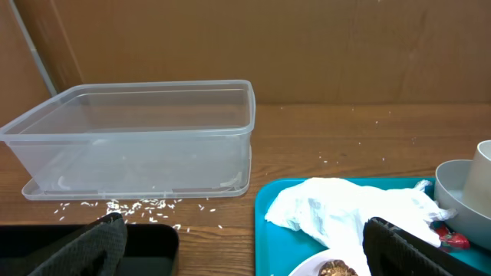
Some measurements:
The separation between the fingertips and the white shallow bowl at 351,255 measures 19.4 cm.
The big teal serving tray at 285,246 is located 19.7 cm from the end effector's fingertips.
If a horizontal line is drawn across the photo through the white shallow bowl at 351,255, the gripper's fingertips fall above it.
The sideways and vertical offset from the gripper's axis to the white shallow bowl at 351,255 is 10.2 cm right and 13.5 cm down.
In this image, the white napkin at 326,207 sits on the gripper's right.
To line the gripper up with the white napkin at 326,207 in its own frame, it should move 8.5 cm right and 10.9 cm down.
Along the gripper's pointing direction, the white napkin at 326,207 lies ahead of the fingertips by 13.4 cm.
